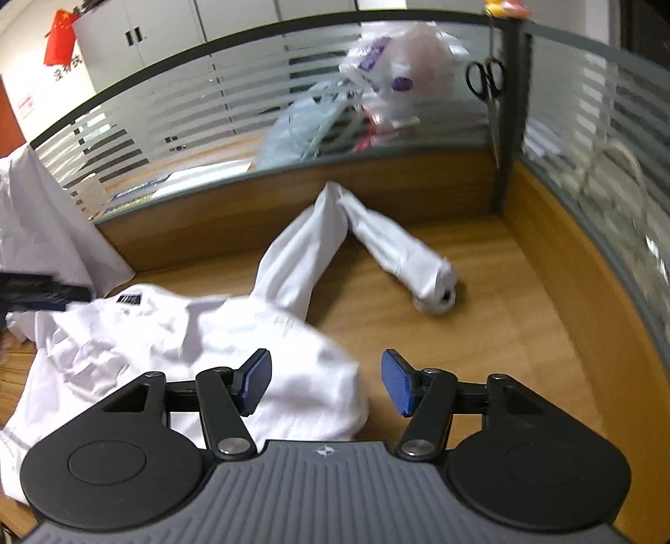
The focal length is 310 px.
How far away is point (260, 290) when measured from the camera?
37.9 cm

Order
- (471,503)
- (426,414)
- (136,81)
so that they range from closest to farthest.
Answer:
(471,503), (426,414), (136,81)

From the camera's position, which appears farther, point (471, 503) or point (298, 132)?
point (298, 132)

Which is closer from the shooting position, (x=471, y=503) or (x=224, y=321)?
(x=471, y=503)

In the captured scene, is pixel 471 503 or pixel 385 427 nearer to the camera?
pixel 471 503

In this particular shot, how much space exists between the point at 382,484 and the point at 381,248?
36.1cm

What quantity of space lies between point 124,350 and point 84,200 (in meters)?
0.28

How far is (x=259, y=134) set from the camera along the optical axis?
0.39 metres

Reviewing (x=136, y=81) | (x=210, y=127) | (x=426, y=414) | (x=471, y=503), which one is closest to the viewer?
(x=471, y=503)

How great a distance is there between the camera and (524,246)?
41.0 centimetres

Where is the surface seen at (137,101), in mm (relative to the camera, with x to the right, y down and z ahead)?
(-274, -253, 303)

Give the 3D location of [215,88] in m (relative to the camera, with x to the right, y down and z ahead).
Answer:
(-0.162, -0.261, 0.326)

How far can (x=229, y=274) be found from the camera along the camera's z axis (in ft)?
1.57

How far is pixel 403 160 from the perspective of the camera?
434mm

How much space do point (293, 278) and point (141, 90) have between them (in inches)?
13.37

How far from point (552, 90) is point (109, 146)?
0.63 meters

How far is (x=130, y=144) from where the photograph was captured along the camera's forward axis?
1.155ft

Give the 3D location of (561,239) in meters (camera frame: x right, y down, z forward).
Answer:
(0.286, -0.061, 0.320)

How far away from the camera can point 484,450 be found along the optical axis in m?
0.05

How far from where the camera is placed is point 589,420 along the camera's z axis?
23.6 cm

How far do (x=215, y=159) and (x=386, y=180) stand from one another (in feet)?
0.85

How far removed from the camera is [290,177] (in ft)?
1.42

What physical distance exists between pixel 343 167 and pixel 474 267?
238 mm
